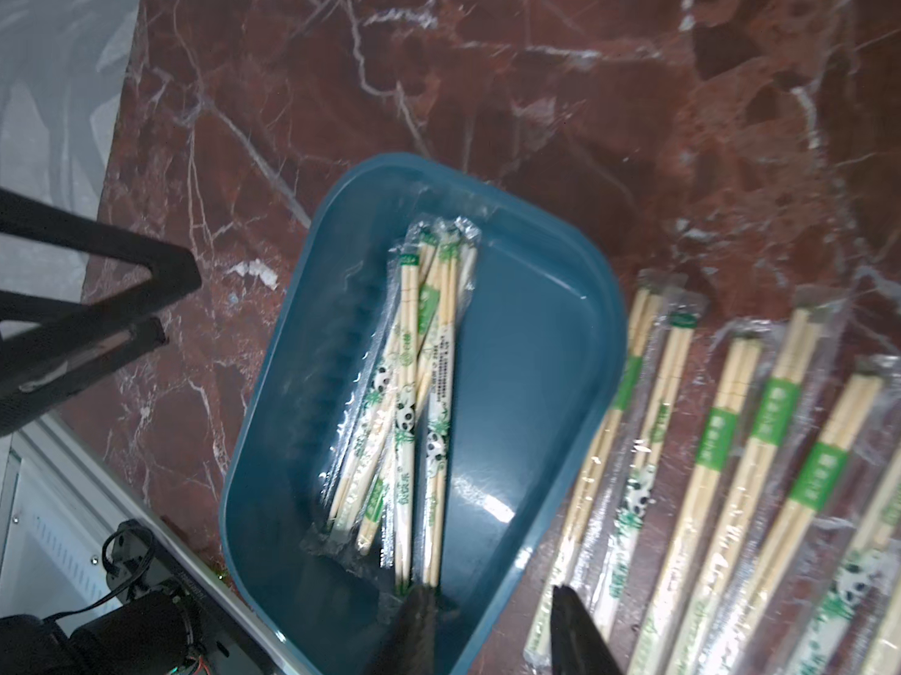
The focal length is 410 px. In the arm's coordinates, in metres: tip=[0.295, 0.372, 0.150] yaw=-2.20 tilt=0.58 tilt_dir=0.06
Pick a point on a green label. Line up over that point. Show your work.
Green label: pixel (813, 489)
Where the gripper would land: (562, 500)
Gap right in the picture ≈ 0.098 m
Gap up in the picture ≈ 0.000 m
Picture right, in the arm's axes = (cos(yaw), sin(yaw)) = (cos(-2.20), sin(-2.20)) = (-0.589, -0.808)
Picture up, in the arm's axes = (-sin(yaw), cos(yaw)) = (0.808, -0.589)
Move = gap right · picture right + gap up · picture up = 0.098 · (-0.589, -0.808) + 0.000 · (0.808, -0.589) = (-0.058, -0.079) m
Goal = tip + move = (0.295, 0.372) + (-0.058, -0.079) = (0.237, 0.293) m
Distance to move = √((-0.058)² + (-0.079)²) = 0.098 m
Already lined up (within 0.02 m)? 0.098 ≥ 0.02, so no
